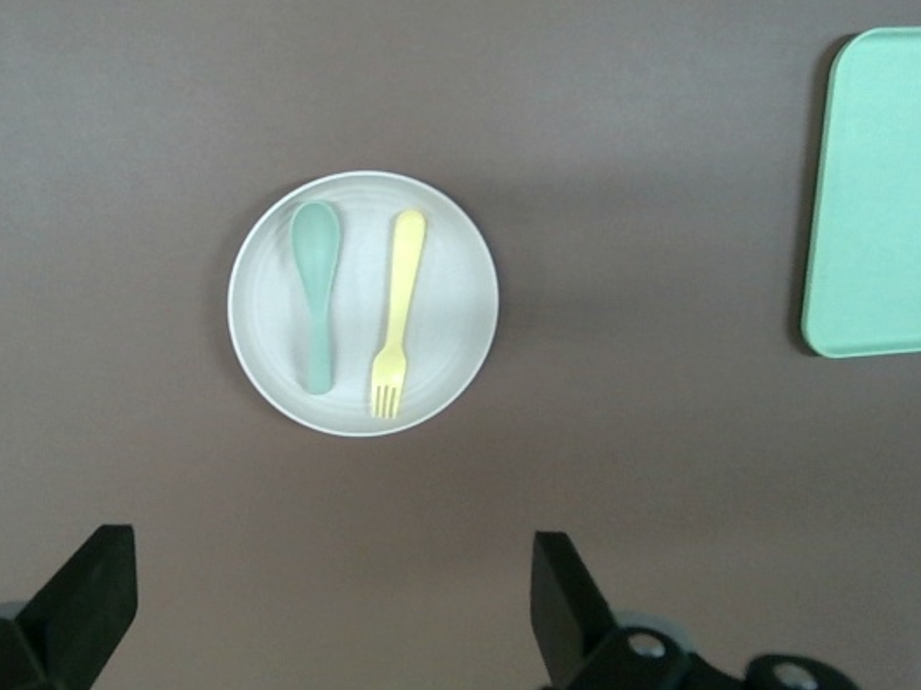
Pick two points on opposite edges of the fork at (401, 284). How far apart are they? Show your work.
Actual size ≈ 16.4 cm
Edge pixels: (382, 418), (412, 210)
Size in pixels = √((412 - 382)² + (418 - 210)²) = 210 px
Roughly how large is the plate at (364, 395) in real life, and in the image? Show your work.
Actual size ≈ 20.4 cm
Edge pixels: (228, 305), (499, 305)
Size in pixels = 499 - 228 = 271 px
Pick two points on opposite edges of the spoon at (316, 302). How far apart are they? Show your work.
Actual size ≈ 14.7 cm
Edge pixels: (316, 202), (316, 393)
Size in pixels = 393 - 202 = 191 px
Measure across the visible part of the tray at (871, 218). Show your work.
Actual size ≈ 26.5 cm
Edge pixels: (863, 33), (863, 355)
Size in pixels = 355 - 33 = 322 px
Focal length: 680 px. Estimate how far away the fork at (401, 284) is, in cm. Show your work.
Depth = focal length · actual size / size in pixels = 680 · 16.4 / 210 = 53.1 cm
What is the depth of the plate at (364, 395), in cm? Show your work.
Depth = focal length · actual size / size in pixels = 680 · 20.4 / 271 = 51.2 cm
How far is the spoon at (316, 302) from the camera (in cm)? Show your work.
Depth = focal length · actual size / size in pixels = 680 · 14.7 / 191 = 52.3 cm
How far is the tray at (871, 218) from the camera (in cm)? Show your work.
Depth = focal length · actual size / size in pixels = 680 · 26.5 / 322 = 56.0 cm
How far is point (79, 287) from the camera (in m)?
0.489
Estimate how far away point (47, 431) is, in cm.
50.8
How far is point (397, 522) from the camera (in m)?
0.564
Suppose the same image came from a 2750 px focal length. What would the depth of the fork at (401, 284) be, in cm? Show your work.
Depth = focal length · actual size / size in pixels = 2750 · 16.4 / 210 = 214.8 cm
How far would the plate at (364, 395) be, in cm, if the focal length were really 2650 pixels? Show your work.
Depth = focal length · actual size / size in pixels = 2650 · 20.4 / 271 = 199.5 cm
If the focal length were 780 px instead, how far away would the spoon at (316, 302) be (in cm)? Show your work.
Depth = focal length · actual size / size in pixels = 780 · 14.7 / 191 = 60.0 cm
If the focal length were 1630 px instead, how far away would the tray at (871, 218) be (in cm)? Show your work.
Depth = focal length · actual size / size in pixels = 1630 · 26.5 / 322 = 134.1 cm
